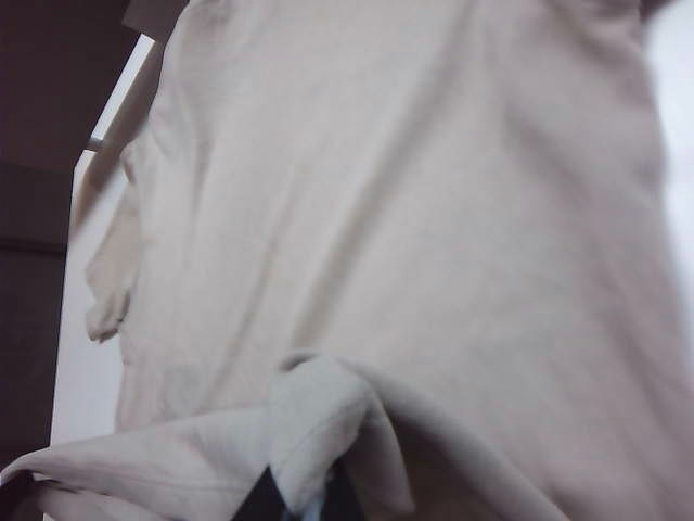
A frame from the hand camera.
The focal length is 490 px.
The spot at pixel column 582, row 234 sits 16.0 centimetres from the camera.
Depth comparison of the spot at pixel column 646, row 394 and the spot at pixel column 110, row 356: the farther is the spot at pixel column 110, row 356.
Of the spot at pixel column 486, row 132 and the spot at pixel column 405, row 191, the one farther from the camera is the spot at pixel column 405, row 191.
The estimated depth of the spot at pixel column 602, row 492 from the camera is 14.7 centimetres.
